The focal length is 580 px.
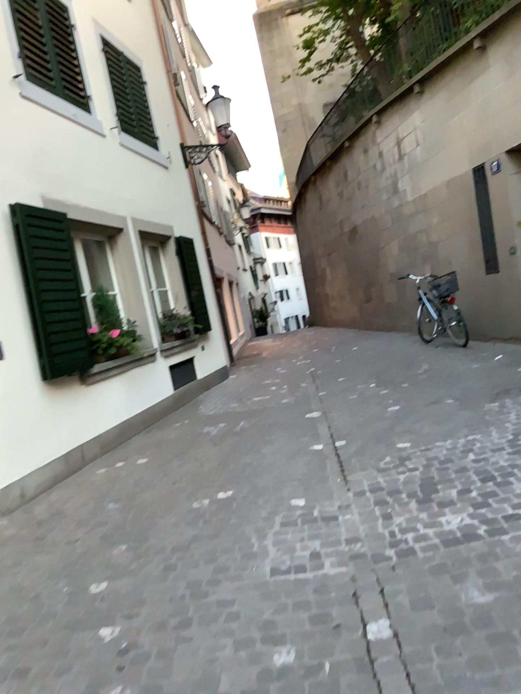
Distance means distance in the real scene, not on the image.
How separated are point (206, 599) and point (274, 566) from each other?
1.28 feet

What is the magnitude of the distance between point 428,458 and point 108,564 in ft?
7.11

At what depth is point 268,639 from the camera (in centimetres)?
224

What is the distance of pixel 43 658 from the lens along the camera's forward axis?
2.36m

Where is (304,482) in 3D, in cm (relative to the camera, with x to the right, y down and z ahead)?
(31, 99, 400)

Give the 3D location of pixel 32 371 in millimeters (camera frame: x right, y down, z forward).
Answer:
(-1896, 268, 4832)

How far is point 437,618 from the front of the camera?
2.19 meters

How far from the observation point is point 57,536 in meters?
3.66

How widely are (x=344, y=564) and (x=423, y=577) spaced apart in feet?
1.32

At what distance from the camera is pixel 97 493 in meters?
4.38

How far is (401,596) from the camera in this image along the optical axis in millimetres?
2389

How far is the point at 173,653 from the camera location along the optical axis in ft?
7.36

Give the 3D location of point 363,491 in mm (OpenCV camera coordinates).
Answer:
(658, 955, 3641)

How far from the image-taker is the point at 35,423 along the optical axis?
4742 millimetres

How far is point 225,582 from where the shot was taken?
2752 mm
